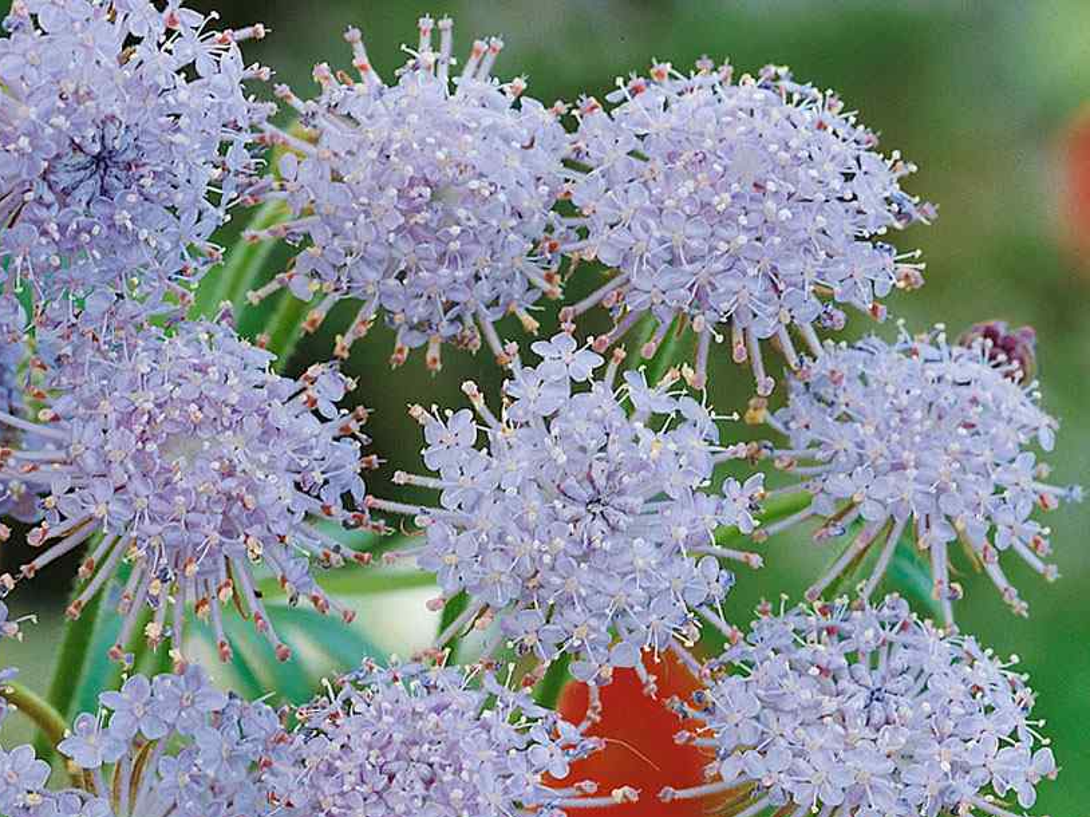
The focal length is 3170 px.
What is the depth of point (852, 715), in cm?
39.5
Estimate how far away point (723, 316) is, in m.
0.42
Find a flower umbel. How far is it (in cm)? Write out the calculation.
Position in the image: (863, 730)
Endpoints: (688, 727), (1039, 738)
Size in pixels = sqrt((1039 - 688)**2 + (738 - 727)**2) = 351 px
Real size ~ 4.4 cm
Distance = focal length * real size / size in pixels = 3170 * 4.4 / 351 = 39.7 cm
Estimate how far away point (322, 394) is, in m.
0.40
